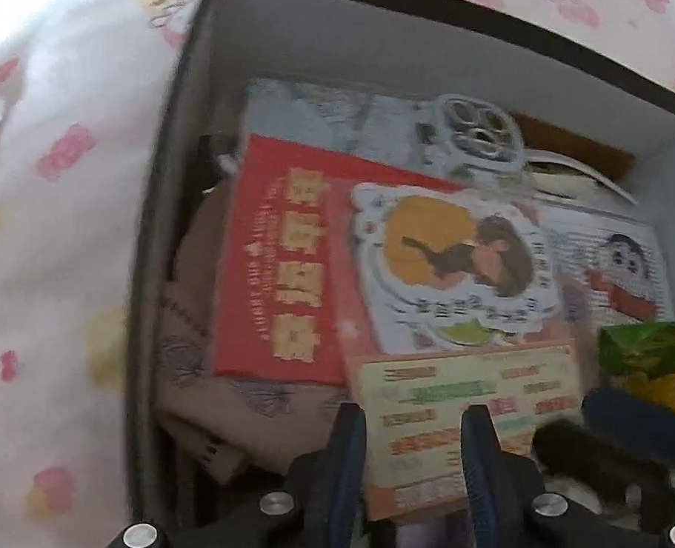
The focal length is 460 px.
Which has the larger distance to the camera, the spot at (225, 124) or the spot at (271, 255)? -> spot at (225, 124)
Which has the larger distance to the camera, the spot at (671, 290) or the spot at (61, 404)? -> spot at (671, 290)
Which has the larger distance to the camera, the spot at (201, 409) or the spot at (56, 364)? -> spot at (56, 364)
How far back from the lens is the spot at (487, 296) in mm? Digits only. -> 171
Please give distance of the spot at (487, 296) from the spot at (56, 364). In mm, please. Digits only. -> 184
